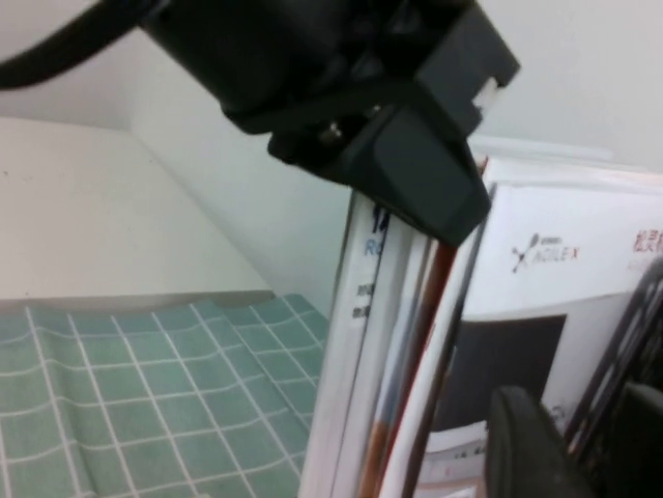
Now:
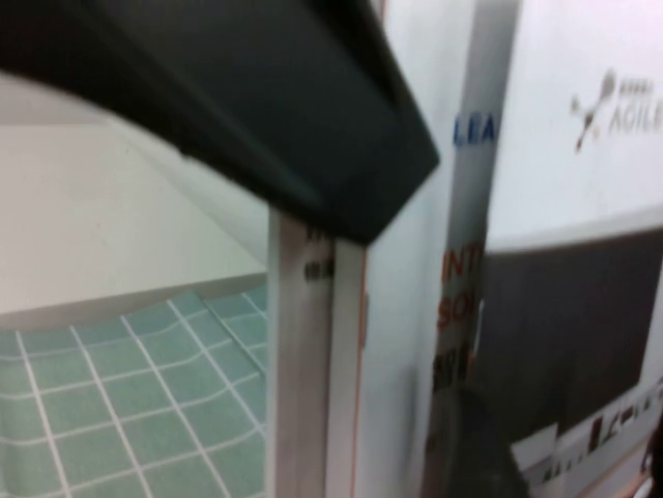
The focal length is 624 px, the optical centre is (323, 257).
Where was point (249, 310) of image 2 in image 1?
[255, 321]
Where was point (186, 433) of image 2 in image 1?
[206, 413]
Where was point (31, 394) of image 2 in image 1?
[84, 368]
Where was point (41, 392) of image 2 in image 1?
[92, 367]
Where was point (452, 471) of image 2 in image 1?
on the gripper
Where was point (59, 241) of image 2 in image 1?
[96, 239]
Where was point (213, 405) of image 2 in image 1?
[227, 395]
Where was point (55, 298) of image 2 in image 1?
[96, 290]
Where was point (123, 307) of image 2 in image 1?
[152, 305]
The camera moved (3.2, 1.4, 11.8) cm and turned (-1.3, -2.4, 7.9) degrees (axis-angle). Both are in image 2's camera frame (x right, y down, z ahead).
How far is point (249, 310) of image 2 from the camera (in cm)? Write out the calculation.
Match in image 1: (255, 321)
Lens distortion: small
Corrected for the turn = (255, 321) rotated by (1.3, 2.4, -7.9) degrees = (290, 313)
Shift in x = 290 − 249 = 41 px
Pixels from centre = 290 − 323 = -33 px
Depth = (focal length × move right − pixels from centre × move ahead) / shift = (624 × 3.2 − (-33) × 11.8) / 41 = (1996.8 − (-389.4)) / 41 = 2386.2 / 41 = 58.2 cm
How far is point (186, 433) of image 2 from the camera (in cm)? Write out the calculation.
Match in image 1: (206, 413)
Lens distortion: small
Corrected for the turn = (206, 413) rotated by (1.3, 2.4, -7.9) degrees = (255, 410)
Shift in x = 255 − 186 = 69 px
Pixels from centre = 255 − 323 = -68 px
Depth = (focal length × move right − pixels from centre × move ahead) / shift = (624 × 3.2 − (-68) × 11.8) / 69 = (1996.8 − (-802.4)) / 69 = 2799.2 / 69 = 40.6 cm
